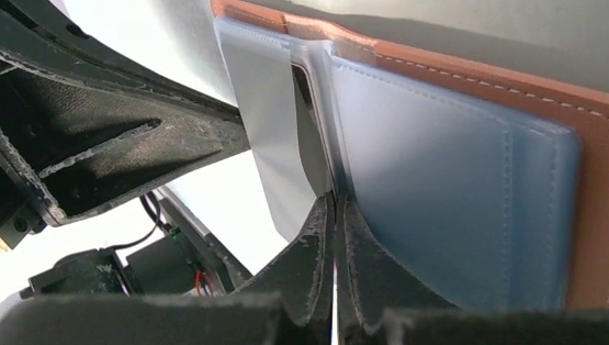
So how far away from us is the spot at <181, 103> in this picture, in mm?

approx. 180 mm

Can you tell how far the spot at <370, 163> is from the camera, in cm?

approx. 12.4 cm

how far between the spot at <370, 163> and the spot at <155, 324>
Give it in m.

approx. 0.096 m

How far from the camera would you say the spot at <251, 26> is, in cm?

approx. 15.5 cm

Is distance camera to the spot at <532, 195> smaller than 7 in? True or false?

true

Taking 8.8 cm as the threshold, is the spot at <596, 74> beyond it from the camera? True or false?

false

